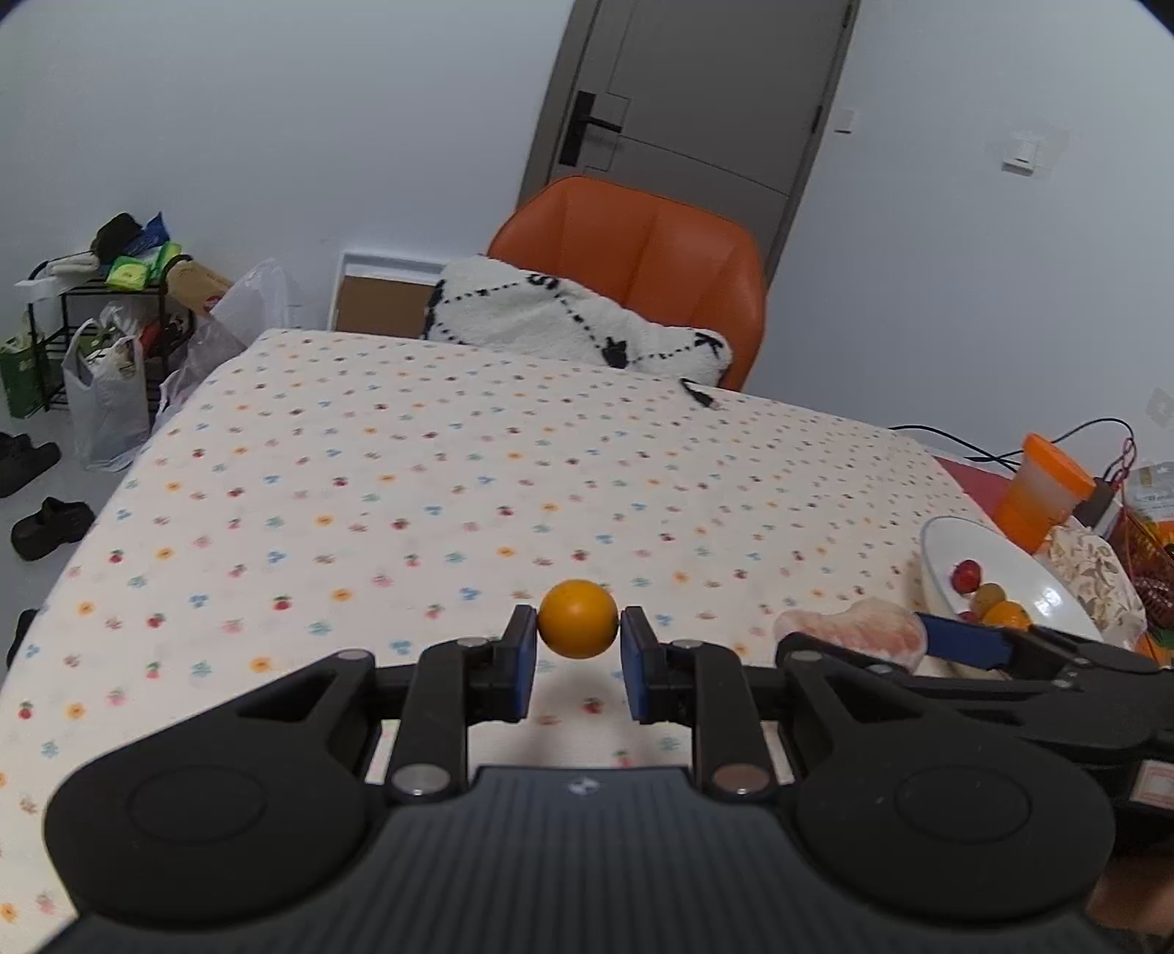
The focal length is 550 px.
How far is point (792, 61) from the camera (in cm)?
124.1
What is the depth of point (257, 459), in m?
0.259
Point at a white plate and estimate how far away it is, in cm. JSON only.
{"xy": [952, 541], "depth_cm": 33.2}
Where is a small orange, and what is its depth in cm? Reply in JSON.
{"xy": [577, 614], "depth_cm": 15.2}
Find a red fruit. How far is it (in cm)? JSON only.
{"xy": [968, 574], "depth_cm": 31.1}
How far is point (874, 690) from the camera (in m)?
0.082
